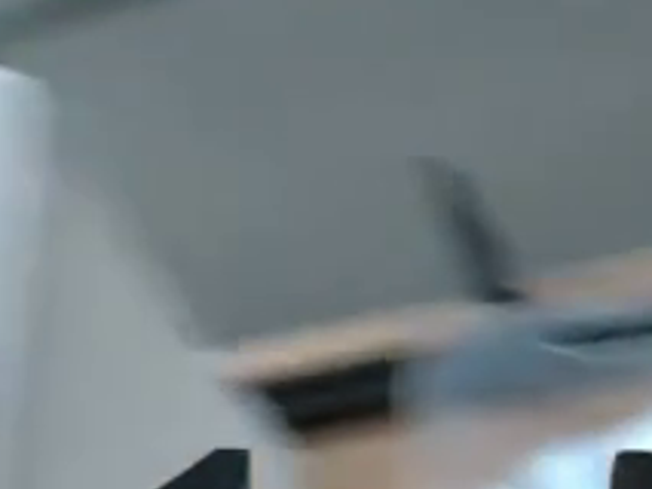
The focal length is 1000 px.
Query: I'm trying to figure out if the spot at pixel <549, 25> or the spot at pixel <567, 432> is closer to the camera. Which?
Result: The spot at pixel <567, 432> sits closer.
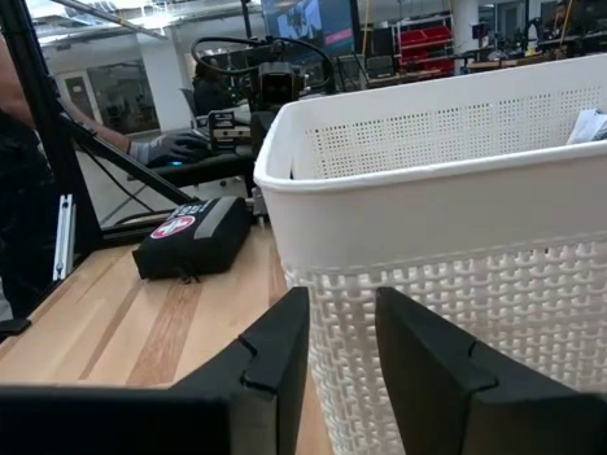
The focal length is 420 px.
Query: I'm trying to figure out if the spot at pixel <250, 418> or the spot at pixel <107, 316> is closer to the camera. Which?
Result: The spot at pixel <250, 418> sits closer.
